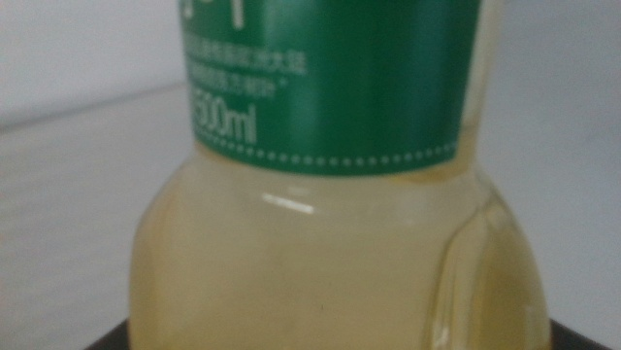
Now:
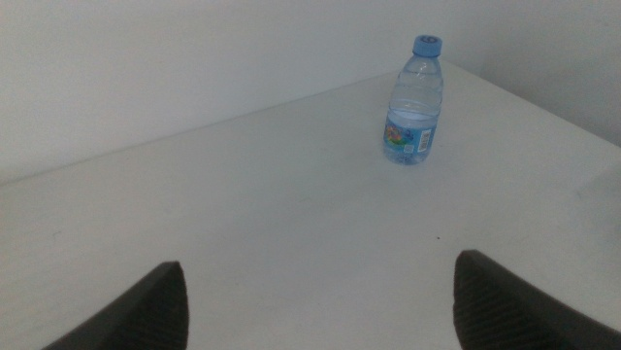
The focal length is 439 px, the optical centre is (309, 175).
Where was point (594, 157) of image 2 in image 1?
out of view
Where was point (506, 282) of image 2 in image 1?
on the gripper
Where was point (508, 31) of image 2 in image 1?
out of view
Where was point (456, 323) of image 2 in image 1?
on the gripper
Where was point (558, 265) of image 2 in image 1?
out of view
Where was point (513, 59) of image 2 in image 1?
out of view
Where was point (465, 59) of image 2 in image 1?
out of view
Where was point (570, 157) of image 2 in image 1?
out of view
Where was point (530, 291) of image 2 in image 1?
on the gripper
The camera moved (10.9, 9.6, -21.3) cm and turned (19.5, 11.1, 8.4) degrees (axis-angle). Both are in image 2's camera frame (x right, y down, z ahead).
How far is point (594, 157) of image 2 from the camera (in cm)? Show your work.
Same point in image 1: out of view, so can't triangulate
Depth ≈ 63.7 cm
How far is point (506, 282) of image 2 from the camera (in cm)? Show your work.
Same point in image 1: it moves with the camera, so can't triangulate
Depth ≈ 9.7 cm
